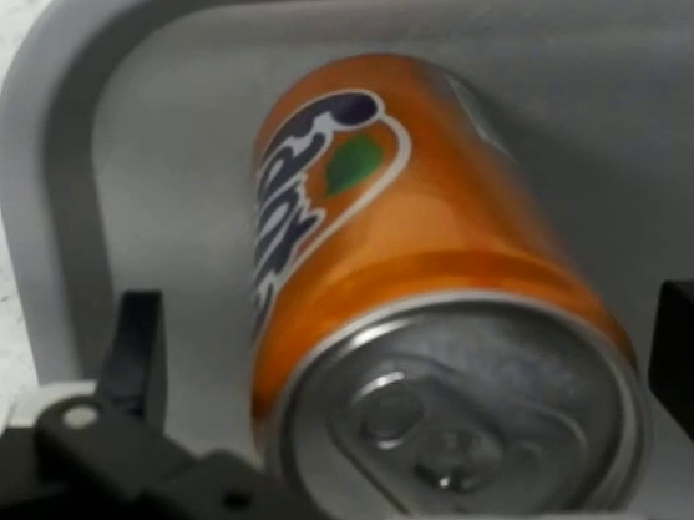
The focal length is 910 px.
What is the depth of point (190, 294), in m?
0.238
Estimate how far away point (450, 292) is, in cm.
12.2
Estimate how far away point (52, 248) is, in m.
0.216
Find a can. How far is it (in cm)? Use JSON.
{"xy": [449, 389], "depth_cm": 12.7}
